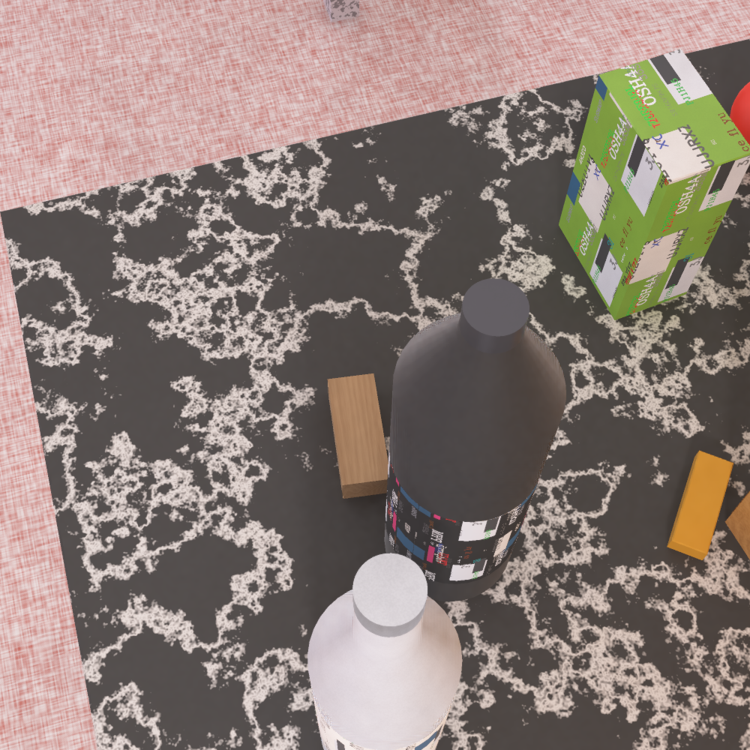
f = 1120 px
[INFO] the bottle at [384, 661] z-depth: 490 millimeters.
[INFO] the block at [358, 436] depth: 780 millimeters.
[INFO] depth at the box at [651, 181]: 723 millimeters.
